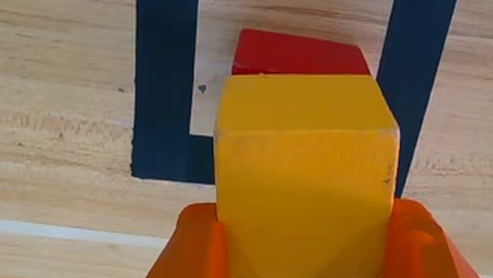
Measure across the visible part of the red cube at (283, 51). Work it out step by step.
Actual span: about 4.1 cm
Opposite edges: (236, 51), (361, 51)
Span in the image = 361 - 236 = 125 px
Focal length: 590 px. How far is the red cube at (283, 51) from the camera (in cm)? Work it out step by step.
Depth = focal length * actual span / span in the image = 590 * 4.1 / 125 = 19.4 cm
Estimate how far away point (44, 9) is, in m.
0.19
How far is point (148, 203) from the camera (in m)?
0.23
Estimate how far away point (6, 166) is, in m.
0.22
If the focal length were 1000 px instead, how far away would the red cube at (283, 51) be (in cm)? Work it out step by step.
Depth = focal length * actual span / span in the image = 1000 * 4.1 / 125 = 32.8 cm
